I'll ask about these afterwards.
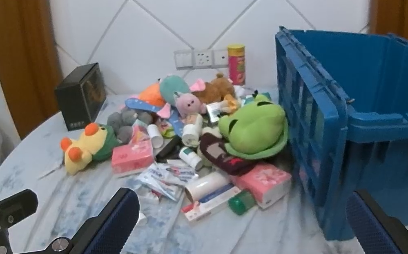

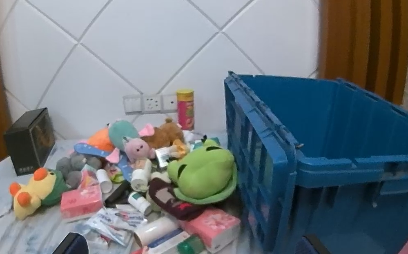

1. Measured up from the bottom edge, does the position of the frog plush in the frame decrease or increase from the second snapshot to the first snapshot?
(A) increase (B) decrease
(A)
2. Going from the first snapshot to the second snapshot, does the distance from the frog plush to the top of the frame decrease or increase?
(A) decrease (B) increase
(B)
